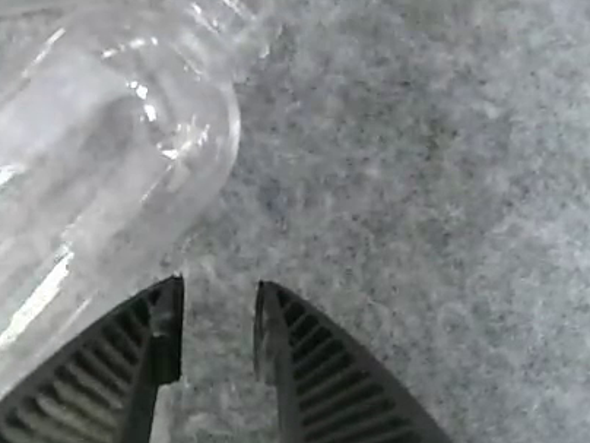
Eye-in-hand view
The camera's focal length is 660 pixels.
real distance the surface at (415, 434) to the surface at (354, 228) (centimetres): 5.7
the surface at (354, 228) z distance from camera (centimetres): 14.2
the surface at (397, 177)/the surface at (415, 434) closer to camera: surface at (415, 434)
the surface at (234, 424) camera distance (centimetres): 13.6
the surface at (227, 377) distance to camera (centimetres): 13.6
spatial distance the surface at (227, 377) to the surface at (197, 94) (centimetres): 6.0
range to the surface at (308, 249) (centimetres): 14.0
